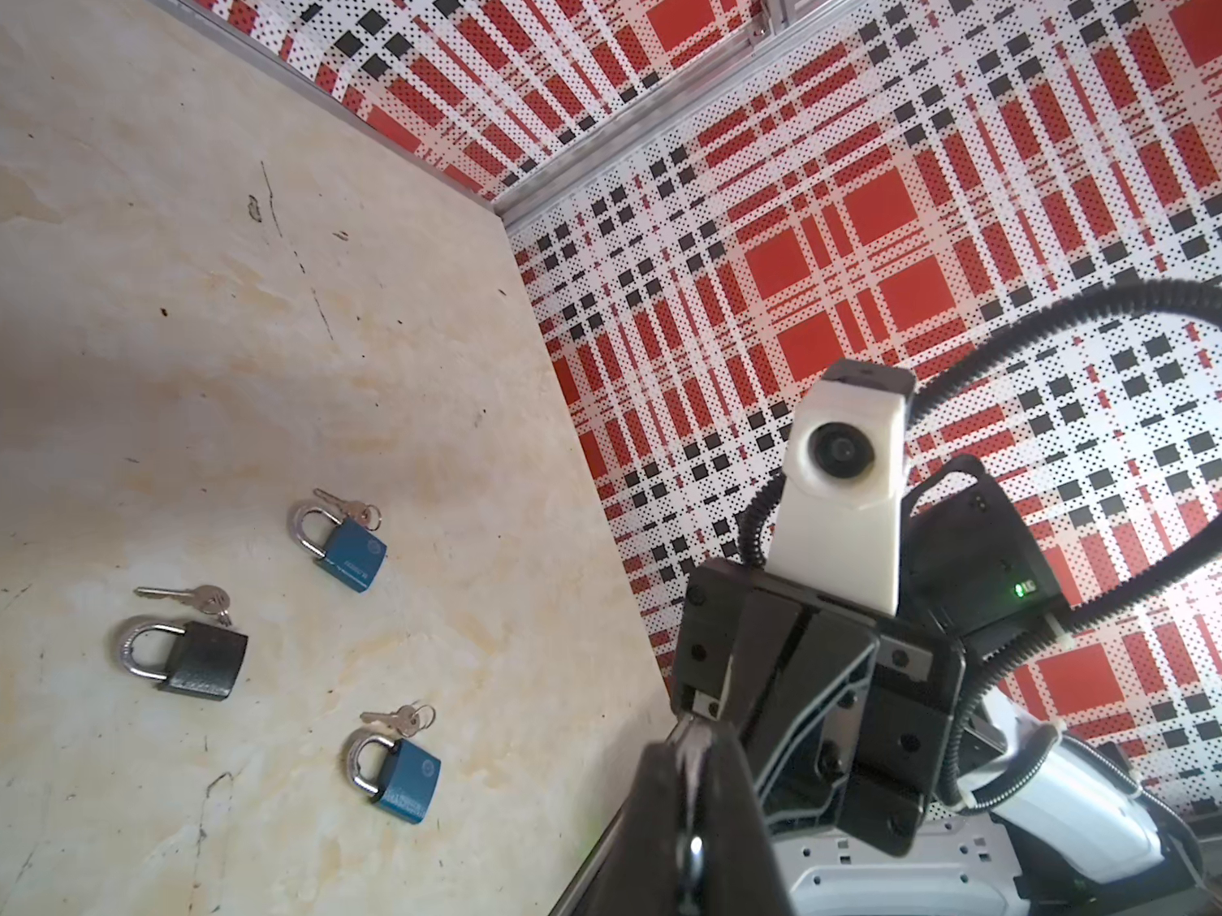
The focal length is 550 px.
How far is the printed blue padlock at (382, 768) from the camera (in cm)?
35.3
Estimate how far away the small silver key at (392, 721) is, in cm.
37.4
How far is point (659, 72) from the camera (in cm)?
72.0
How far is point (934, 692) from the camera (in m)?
0.189
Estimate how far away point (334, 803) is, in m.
0.320
